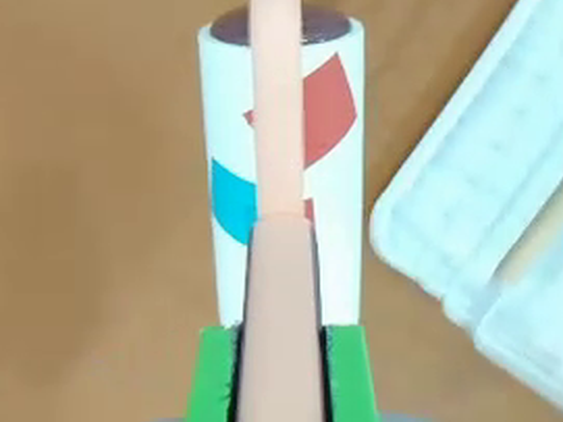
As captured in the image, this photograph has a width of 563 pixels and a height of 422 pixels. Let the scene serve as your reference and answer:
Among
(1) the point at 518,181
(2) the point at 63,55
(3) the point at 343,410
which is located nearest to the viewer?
(3) the point at 343,410

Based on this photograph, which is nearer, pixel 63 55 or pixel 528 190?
pixel 63 55

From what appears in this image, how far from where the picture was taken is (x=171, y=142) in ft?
1.446

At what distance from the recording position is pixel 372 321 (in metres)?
0.521

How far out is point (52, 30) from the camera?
15.77 inches

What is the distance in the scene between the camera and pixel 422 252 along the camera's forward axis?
0.505 m

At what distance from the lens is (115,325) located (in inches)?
18.89

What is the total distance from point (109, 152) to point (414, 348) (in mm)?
262

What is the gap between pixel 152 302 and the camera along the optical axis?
0.479 metres

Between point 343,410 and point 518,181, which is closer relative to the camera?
point 343,410

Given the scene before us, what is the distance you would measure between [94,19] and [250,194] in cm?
26.7

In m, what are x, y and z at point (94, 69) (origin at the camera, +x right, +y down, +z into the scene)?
(-0.106, -0.080, 0.414)

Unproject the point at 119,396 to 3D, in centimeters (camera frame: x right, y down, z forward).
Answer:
(-11.1, 12.8, 50.2)

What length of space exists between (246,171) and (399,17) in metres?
0.298

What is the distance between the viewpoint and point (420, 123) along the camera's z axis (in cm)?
47.2

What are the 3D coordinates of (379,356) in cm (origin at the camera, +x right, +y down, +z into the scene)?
(7.1, 10.6, 53.6)

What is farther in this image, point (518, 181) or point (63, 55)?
point (518, 181)

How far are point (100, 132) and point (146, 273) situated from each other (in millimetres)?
97

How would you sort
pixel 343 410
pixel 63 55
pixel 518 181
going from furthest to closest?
1. pixel 518 181
2. pixel 63 55
3. pixel 343 410

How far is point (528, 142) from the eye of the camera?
49.2 cm

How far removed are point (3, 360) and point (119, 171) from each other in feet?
0.509

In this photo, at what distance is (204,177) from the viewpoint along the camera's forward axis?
1.489 ft

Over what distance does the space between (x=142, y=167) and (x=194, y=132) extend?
38 millimetres
